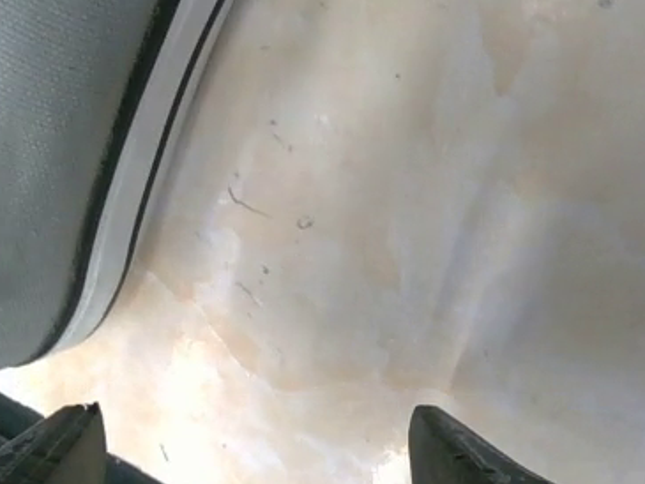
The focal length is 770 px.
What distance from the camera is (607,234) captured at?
140 millimetres

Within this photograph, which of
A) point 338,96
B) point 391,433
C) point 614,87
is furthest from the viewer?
point 391,433

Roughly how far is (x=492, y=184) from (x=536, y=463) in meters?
0.061

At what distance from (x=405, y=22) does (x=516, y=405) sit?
3.11 inches

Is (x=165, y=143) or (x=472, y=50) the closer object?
(x=472, y=50)

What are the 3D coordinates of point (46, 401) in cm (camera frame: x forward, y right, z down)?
(22.3, -8.4, 4.8)

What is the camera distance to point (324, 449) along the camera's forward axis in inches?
7.23

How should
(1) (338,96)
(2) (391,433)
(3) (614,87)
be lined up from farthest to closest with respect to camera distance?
1. (2) (391,433)
2. (1) (338,96)
3. (3) (614,87)

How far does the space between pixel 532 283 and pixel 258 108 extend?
0.065 metres

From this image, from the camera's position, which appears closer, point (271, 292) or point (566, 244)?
point (566, 244)

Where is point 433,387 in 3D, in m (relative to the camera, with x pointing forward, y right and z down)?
(0.165, 0.024, 0.032)

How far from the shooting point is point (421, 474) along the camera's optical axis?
5.36 inches

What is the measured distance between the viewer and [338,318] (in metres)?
0.170

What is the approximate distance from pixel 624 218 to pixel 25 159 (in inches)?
4.26

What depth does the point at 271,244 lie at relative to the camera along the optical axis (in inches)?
6.71

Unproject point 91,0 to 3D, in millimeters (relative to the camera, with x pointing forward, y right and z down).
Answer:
(127, -38, -40)

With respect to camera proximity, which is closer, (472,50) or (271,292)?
(472,50)

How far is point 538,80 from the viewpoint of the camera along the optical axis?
13.7 centimetres

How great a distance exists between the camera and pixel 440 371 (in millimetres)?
163

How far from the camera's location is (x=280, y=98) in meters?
0.158

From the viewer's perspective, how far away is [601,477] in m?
0.156

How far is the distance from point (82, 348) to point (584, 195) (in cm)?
13.8

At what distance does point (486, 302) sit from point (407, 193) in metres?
0.027
